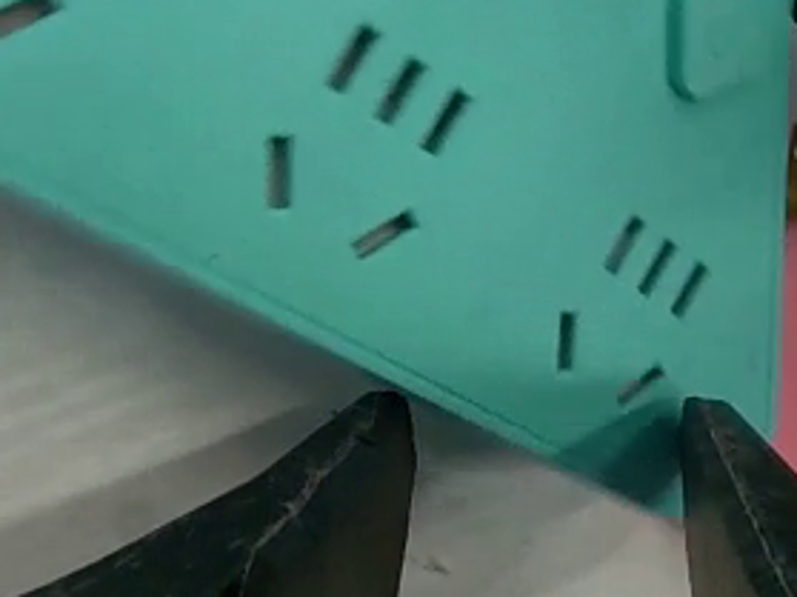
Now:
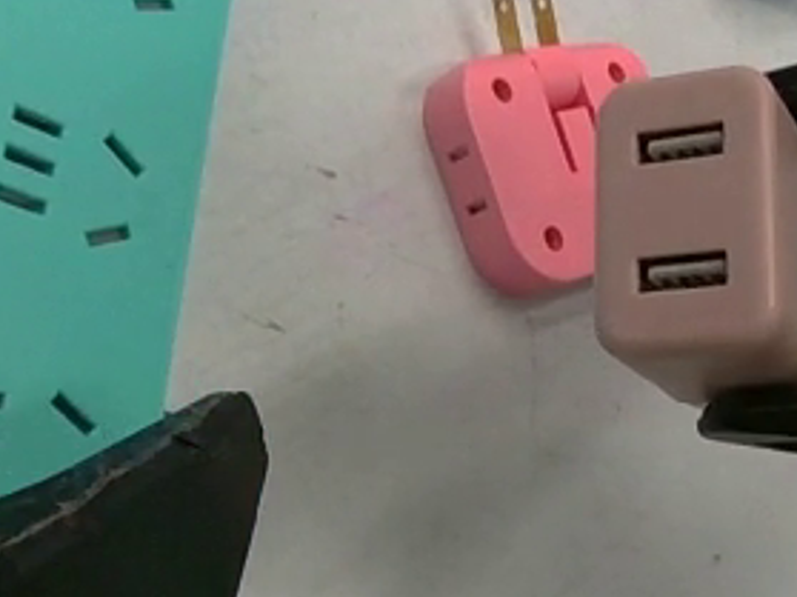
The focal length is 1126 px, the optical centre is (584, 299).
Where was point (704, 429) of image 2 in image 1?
moved
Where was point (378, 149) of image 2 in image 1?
hidden
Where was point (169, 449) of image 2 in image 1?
on the gripper
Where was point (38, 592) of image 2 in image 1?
on the gripper
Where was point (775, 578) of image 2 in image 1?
out of view
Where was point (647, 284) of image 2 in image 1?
moved
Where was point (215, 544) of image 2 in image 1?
on the gripper
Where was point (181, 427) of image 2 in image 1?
on the gripper
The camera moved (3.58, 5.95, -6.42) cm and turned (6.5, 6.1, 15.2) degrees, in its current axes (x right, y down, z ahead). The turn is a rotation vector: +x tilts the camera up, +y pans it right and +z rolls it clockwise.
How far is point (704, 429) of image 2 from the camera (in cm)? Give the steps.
Same point in image 1: it moved, so can't triangulate
Estimated depth ≈ 16.9 cm
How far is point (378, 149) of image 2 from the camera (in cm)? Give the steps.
Same point in image 1: hidden, so can't triangulate
Estimated depth ≈ 24.9 cm
